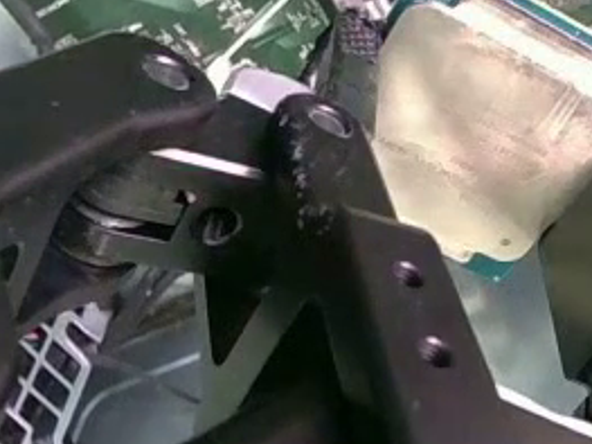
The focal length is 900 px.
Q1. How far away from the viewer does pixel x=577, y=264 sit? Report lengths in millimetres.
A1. 141 millimetres

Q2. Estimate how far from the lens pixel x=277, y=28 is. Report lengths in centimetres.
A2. 28.9 centimetres

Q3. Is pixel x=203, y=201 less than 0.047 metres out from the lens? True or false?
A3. false

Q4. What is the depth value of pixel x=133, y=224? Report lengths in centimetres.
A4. 10.6 centimetres

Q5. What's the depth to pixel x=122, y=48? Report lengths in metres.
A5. 0.106 metres

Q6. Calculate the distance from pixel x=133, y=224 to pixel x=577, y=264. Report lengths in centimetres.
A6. 7.3 centimetres

